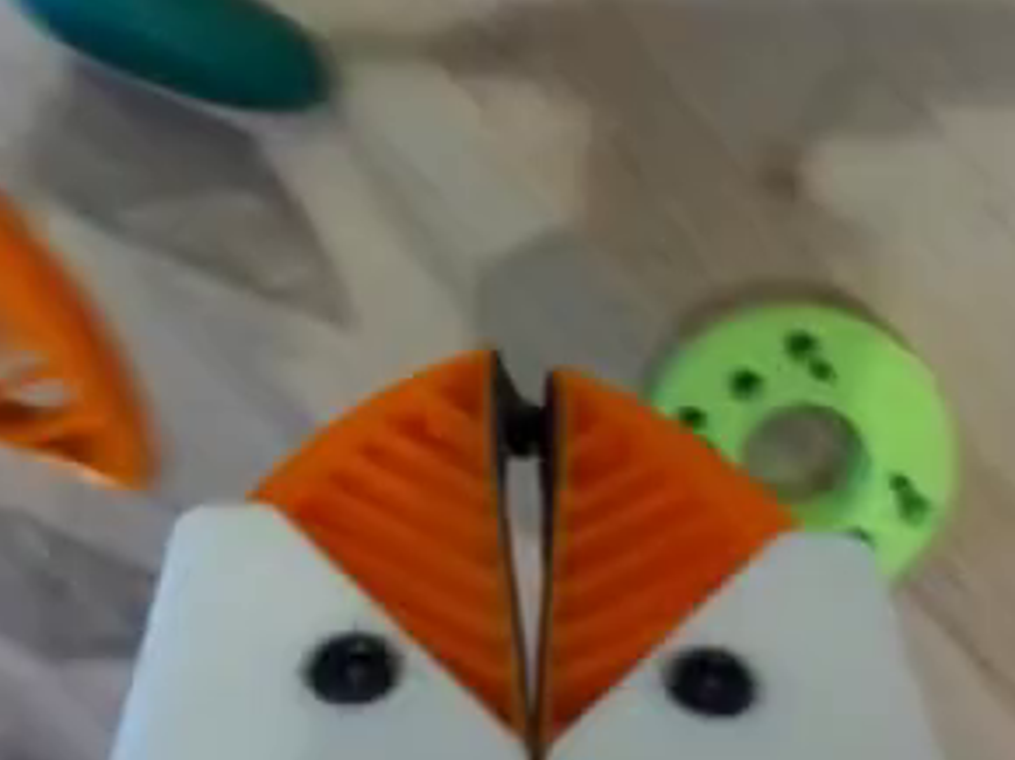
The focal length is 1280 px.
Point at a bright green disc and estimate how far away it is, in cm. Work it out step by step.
Location: (796, 369)
Edge pixels: (716, 325), (945, 508)
Apparent size = sqrt((945 - 716)^2 + (508 - 325)^2) = 293 px
Physical size: about 8.7 cm
Depth = focal length * physical size / apparent size = 1280 * 8.7 / 293 = 38.0 cm
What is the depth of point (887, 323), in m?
0.381
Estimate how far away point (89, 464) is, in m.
0.230
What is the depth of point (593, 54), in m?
0.367
